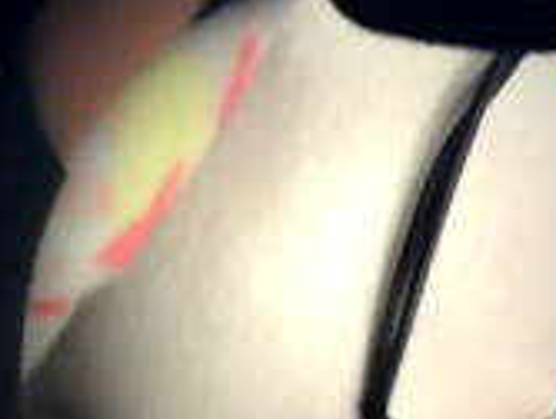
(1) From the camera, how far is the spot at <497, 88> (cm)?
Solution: Looks like 8.4 centimeters.
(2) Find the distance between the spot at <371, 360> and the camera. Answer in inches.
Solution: About 3.7 inches.
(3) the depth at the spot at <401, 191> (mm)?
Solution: 92 millimeters.
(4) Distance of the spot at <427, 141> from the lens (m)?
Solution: Roughly 0.091 meters.
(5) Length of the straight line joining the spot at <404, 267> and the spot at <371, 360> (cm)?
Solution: Best guess: 4.3 centimeters.
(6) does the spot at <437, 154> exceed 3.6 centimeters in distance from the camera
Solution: yes
